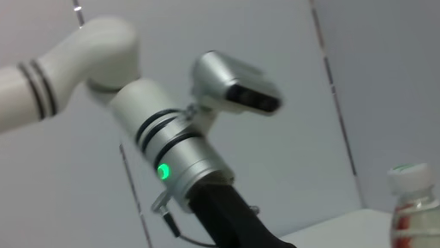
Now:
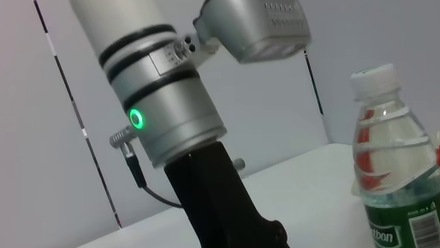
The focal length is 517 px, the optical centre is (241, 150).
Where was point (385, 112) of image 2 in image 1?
[419, 205]
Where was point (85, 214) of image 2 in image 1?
out of view
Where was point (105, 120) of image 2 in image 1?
[154, 177]
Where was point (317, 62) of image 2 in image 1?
[354, 130]
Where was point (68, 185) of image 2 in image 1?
[116, 237]
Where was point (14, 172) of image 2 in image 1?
[69, 223]
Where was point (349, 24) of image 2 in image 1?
[386, 100]
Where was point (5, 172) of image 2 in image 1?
[60, 223]
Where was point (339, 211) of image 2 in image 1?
out of view
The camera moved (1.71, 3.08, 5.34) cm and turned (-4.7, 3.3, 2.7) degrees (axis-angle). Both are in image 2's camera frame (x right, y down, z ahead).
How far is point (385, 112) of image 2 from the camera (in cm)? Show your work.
Same point in image 1: (419, 205)
Lens distortion: small
Corrected for the turn = (419, 205) rotated by (4.7, -3.3, -2.7) degrees = (387, 154)
Shift in y = 154 - 112 = 42 px
Pixels from centre = 154 - 150 = 4 px
Depth = (focal length × move down - pixels from centre × move ahead) / shift = (517 × 3.08 - 4 × 5.34) / 42 = (1592.36 - 21.36) / 42 = 1571 / 42 = 37.4 cm
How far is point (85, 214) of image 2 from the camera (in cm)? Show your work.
Same point in image 1: out of view, so can't triangulate
Depth ≈ 84.6 cm
